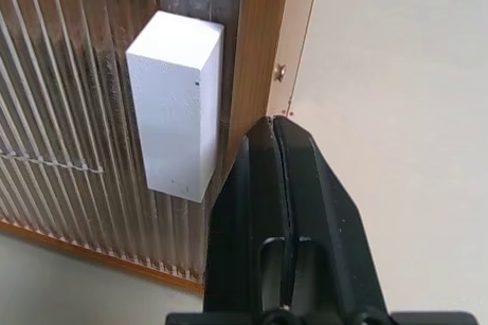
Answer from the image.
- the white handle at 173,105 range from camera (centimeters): 9.1
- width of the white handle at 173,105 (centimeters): 2.0
